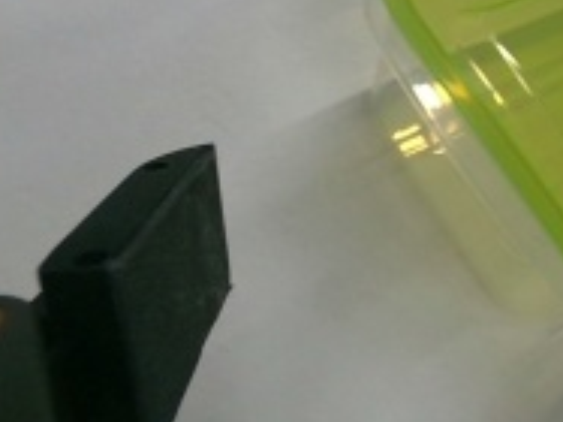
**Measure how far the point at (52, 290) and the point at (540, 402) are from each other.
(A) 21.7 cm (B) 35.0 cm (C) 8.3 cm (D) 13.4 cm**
(D) 13.4 cm

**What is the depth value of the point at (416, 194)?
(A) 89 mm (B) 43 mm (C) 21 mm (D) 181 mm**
(D) 181 mm

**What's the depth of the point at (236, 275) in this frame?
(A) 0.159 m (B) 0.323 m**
(A) 0.159 m

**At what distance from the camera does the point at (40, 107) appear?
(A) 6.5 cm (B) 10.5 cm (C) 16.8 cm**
(C) 16.8 cm

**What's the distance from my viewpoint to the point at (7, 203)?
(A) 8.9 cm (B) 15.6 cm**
(B) 15.6 cm

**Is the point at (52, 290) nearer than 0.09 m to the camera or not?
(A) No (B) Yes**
(B) Yes

